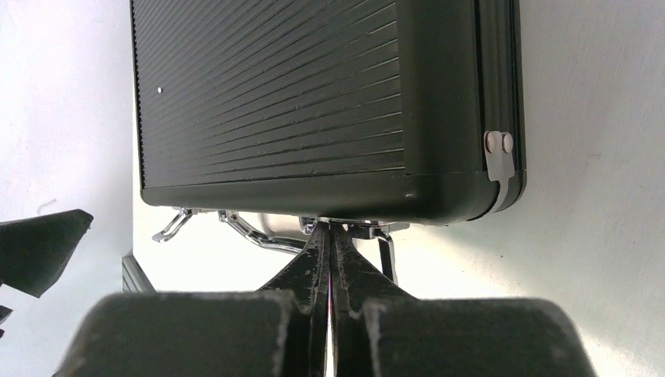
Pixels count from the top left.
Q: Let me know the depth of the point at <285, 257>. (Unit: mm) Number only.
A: 245
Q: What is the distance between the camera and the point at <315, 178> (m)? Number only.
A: 0.124
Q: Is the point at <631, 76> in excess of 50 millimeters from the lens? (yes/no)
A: yes
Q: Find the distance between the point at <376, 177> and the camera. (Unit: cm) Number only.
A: 10.4
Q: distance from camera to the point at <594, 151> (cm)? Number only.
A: 10.8
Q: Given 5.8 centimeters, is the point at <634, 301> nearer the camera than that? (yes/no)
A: no
